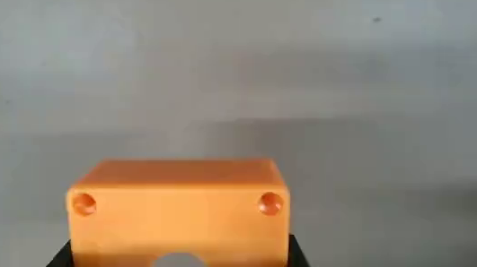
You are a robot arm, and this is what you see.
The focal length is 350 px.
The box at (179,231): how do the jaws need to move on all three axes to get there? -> Left: 0.0cm, up: 2.0cm and back: 3.5cm
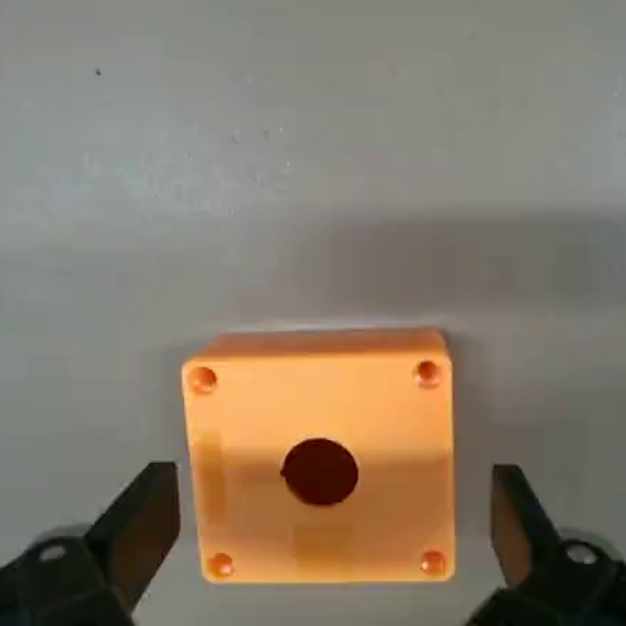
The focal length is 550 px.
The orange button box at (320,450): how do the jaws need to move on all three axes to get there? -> Left: 0.6cm, up: 0.4cm and forward: 0.6cm
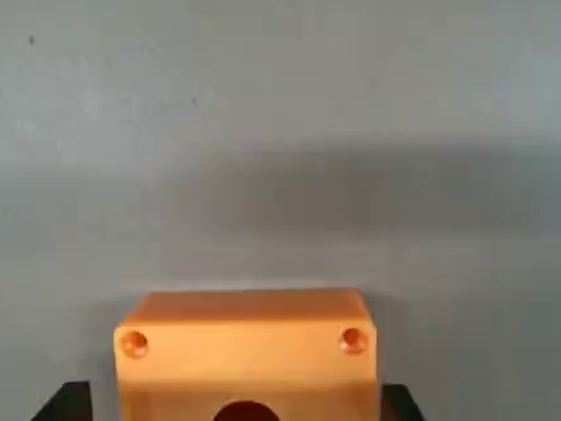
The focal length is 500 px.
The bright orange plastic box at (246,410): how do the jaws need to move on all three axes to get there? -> Right: 0.3cm, down: 0.5cm and back: 0.3cm
